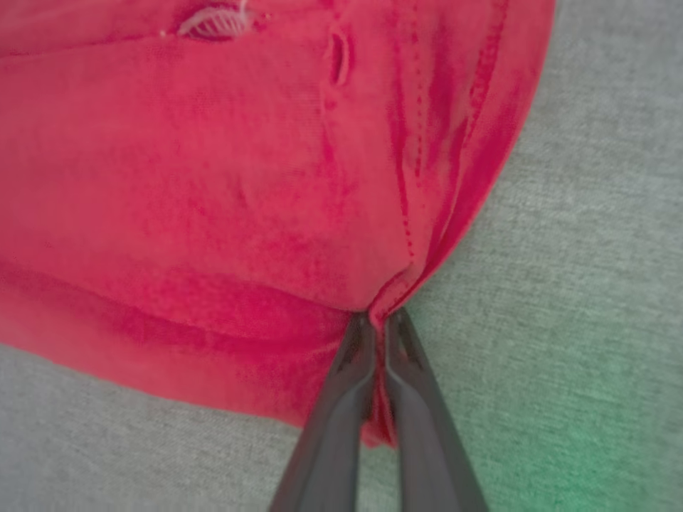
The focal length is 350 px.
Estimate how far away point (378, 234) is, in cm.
8.5
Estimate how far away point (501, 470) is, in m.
0.09
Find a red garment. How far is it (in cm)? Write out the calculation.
Location: (196, 194)
Opposite edges: (234, 38), (234, 410)
Span in pixels = 410 - 38 = 372 px
Actual span ≈ 10.3 cm
Distance = focal length × actual span / span in pixels = 350 × 10.3 / 372 = 9.7 cm
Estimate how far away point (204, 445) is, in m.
0.11
